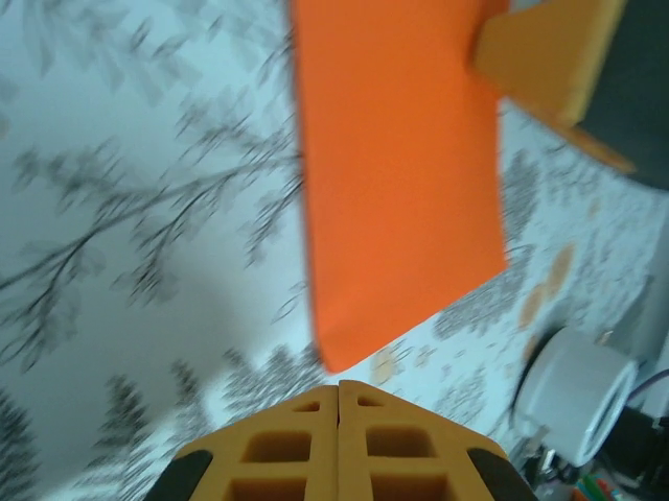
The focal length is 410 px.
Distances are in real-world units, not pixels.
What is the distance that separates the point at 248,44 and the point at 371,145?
4.3cm

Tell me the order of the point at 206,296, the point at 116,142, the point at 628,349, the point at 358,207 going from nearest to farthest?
the point at 116,142, the point at 206,296, the point at 358,207, the point at 628,349

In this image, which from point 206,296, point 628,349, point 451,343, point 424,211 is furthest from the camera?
point 628,349

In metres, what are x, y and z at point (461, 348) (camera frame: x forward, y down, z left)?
(0.193, 0.046, -0.062)

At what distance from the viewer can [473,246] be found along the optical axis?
0.17 meters

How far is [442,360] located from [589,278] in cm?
21.7

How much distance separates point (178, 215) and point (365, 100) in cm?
5.6

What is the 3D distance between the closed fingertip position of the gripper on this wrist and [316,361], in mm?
29

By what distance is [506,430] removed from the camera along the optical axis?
0.946 ft

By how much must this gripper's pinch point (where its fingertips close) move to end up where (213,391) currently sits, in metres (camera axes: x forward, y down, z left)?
(0.006, -0.001, 0.030)

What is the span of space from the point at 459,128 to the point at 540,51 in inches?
1.25

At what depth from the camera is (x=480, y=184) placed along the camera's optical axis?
0.16m

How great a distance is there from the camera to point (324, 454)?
0.06 metres

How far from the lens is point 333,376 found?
0.13 m

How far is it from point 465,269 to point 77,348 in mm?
137

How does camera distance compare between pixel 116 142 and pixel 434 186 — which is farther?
pixel 434 186

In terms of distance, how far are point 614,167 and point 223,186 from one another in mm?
117

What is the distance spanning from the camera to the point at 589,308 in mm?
360

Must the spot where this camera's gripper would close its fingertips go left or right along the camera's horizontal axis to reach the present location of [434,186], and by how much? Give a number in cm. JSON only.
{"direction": "right", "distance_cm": 3.3}

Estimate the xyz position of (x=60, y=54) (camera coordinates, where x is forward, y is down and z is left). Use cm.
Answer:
(6.1, -2.9, 4.1)

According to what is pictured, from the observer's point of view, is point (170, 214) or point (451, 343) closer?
point (170, 214)

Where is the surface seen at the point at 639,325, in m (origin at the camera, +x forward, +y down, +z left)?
(0.650, 0.119, -0.494)

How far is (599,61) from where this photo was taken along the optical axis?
0.11 meters

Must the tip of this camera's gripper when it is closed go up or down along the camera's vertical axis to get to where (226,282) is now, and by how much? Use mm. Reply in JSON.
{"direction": "up", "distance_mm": 28}

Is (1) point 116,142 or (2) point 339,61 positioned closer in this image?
(1) point 116,142

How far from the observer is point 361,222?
116 millimetres

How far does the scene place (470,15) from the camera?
12.6cm
